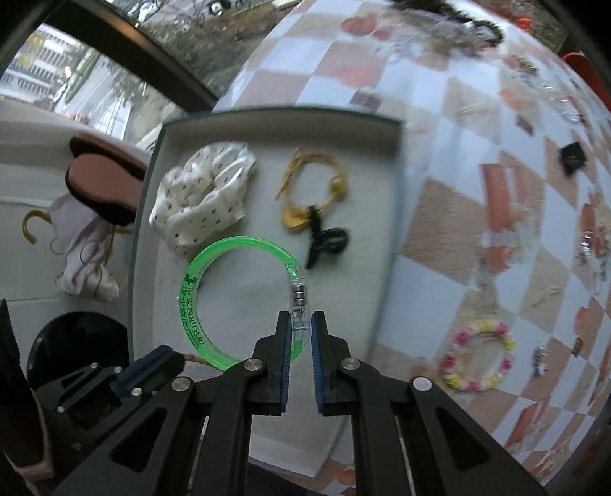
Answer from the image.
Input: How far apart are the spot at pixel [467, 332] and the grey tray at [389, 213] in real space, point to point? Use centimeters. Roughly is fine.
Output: 11 centimeters.
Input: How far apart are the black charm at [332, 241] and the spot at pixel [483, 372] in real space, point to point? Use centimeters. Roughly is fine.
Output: 17 centimeters.
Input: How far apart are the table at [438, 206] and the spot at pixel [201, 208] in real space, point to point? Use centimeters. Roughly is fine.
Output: 17 centimeters.
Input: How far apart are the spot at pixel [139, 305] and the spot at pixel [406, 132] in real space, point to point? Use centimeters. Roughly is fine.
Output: 29 centimeters.
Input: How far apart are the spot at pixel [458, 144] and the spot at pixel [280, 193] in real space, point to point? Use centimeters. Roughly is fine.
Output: 16 centimeters.
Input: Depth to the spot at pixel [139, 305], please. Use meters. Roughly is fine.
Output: 0.19 meters.
